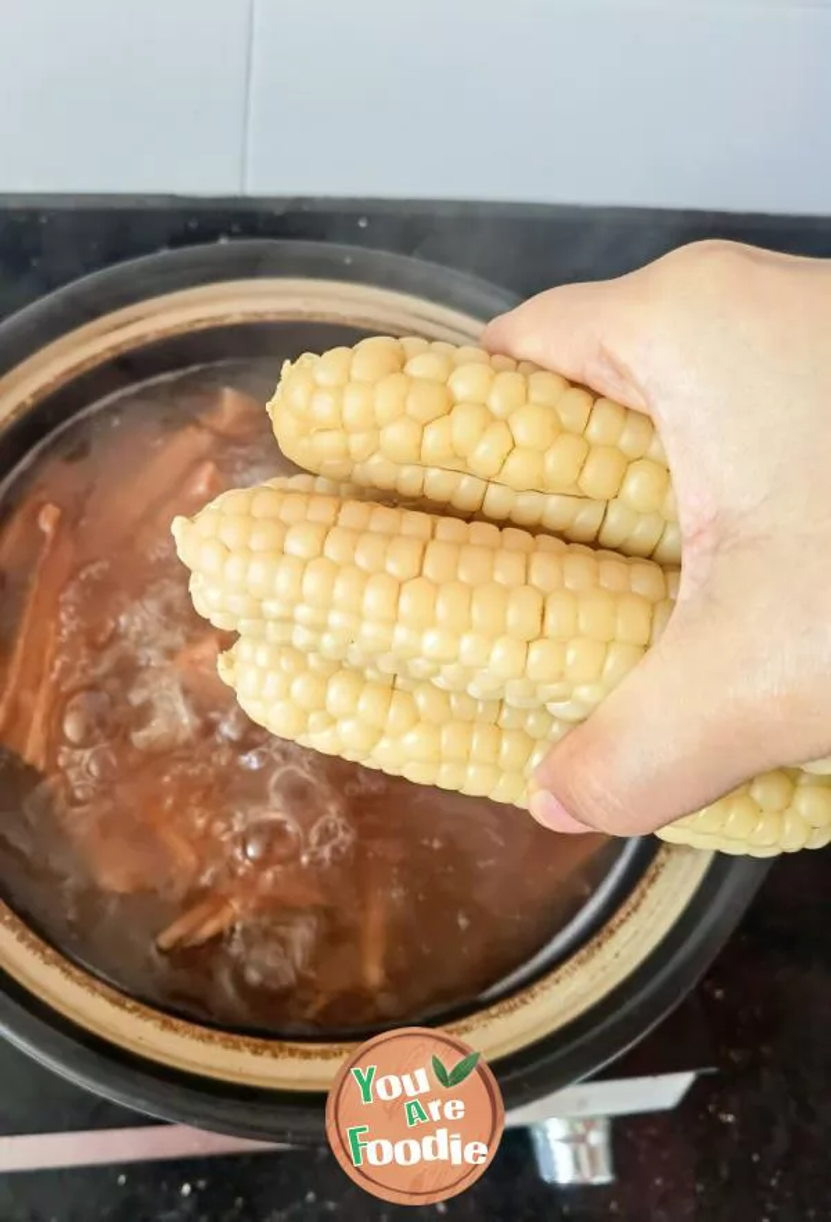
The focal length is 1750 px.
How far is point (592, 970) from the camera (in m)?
0.592
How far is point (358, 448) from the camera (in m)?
0.512
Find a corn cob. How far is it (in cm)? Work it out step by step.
Position in the image: (427, 595)
Endpoints: (177, 545), (651, 640)
Span in the image = sqrt((651 - 177)**2 + (640 - 545)**2) = 483 px
Actual span ~ 13.9 cm
Depth = focal length * actual span / span in the image = 1750 * 13.9 / 483 = 50.4 cm
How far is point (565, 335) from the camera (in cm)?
51.7
